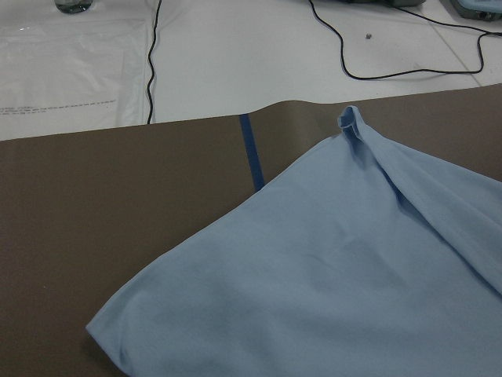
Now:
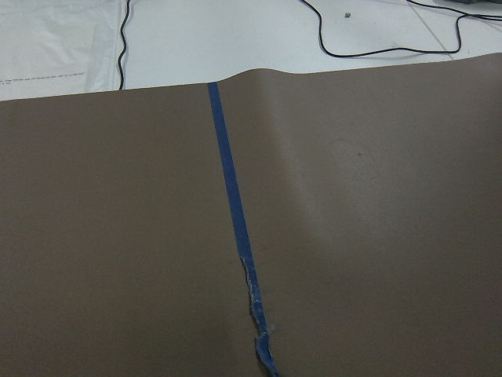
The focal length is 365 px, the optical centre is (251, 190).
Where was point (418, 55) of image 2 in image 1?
[441, 76]
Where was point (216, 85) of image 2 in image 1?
[247, 116]
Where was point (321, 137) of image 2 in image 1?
[352, 168]
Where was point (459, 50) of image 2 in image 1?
[481, 70]
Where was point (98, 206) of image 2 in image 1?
[141, 240]
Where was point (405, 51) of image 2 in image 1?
[427, 72]
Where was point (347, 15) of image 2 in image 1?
[368, 36]
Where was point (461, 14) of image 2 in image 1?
[482, 32]
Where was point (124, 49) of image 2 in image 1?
[152, 76]
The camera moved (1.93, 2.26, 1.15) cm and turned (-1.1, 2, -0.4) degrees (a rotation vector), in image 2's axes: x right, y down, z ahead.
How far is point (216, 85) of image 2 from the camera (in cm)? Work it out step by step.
Match in image 1: (247, 116)
Lens distortion: small
With the camera's turn undone = (247, 116) rotated by (1.1, -2, 0.4) degrees = (235, 109)
Parallax in y = 109 - 85 = 24 px
Pixels from centre = 109 - 190 = -81 px
Depth = (focal length * move down - pixels from centre * move ahead) / parallax = (365 * 2.26 - (-81) * 1.15) / 24 = (824.9 - (-93.15)) / 24 = 918.05 / 24 = 38.3 cm
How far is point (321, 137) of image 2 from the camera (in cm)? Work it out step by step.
Match in image 1: (352, 168)
Lens distortion: small
With the camera's turn undone = (352, 168) rotated by (1.1, -2, 0.4) degrees = (339, 162)
Parallax in y = 162 - 137 = 25 px
Pixels from centre = 162 - 190 = -28 px
Depth = (focal length * move down - pixels from centre * move ahead) / parallax = (365 * 2.26 - (-28) * 1.15) / 25 = (824.9 - (-32.2)) / 25 = 857.1 / 25 = 34.3 cm
